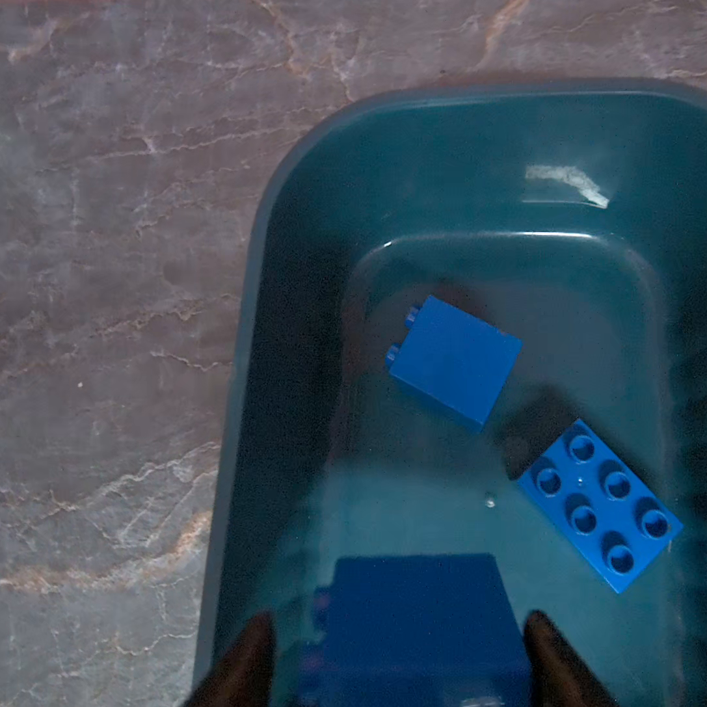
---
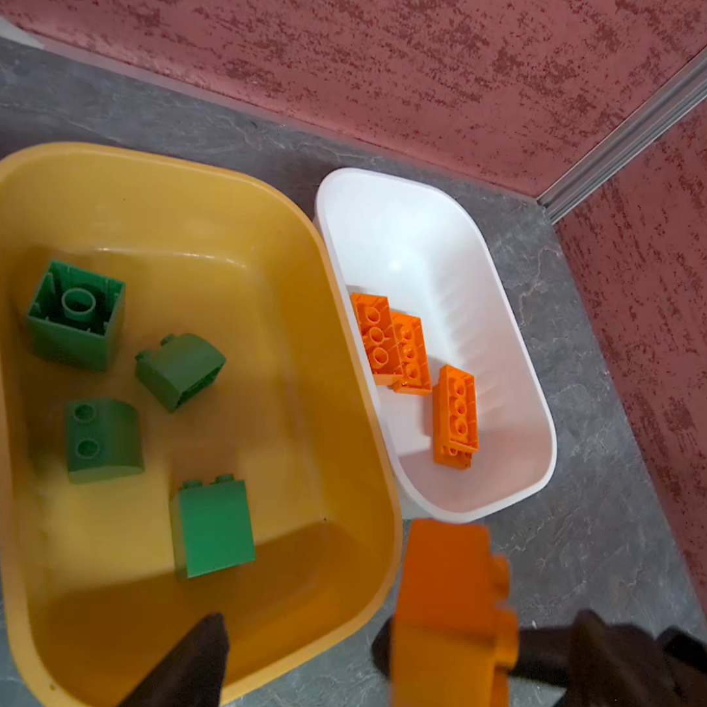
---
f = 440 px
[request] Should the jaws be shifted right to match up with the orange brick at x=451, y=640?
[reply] Yes
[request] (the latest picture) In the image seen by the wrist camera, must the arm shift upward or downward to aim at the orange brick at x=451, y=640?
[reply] up
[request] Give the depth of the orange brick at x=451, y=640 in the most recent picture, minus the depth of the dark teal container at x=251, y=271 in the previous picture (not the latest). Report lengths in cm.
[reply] -5.6
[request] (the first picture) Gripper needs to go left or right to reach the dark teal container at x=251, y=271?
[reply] left
